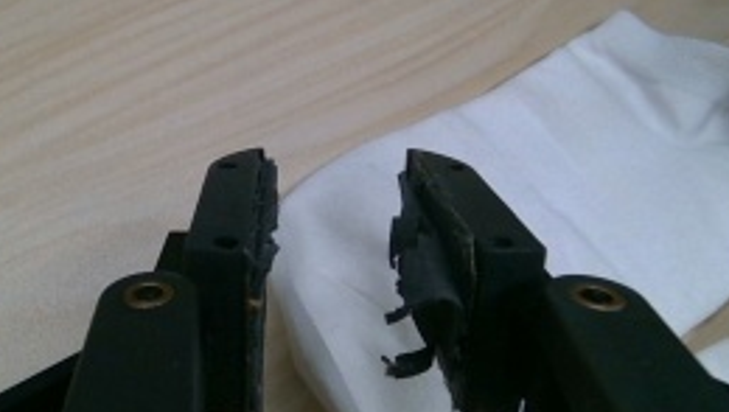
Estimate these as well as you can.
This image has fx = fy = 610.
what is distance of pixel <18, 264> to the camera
The range from the camera to pixel <18, 264> is 12.6 centimetres.
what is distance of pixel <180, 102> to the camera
The range from the camera to pixel <180, 102> is 15.7 centimetres.
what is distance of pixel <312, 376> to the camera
The range from the camera to pixel <312, 376> is 13.1 centimetres.
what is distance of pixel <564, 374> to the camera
The range from the camera to pixel <564, 374> is 6.9 centimetres.
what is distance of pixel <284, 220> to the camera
The range from the camera to pixel <284, 220> is 14.6 centimetres.
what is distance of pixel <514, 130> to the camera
The range from the camera to pixel <514, 130> is 18.3 centimetres.
